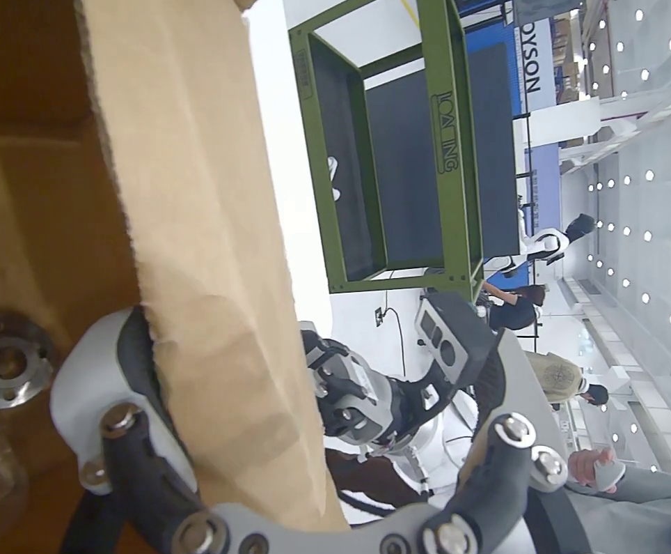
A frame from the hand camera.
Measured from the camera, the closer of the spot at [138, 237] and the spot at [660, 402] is the spot at [138, 237].
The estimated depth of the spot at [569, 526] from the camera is 2.6 inches.
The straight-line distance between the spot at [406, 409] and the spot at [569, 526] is 9.1 inches.
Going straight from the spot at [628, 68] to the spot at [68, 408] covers 267.8 inches.
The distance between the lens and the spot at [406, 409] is 11.3 inches.
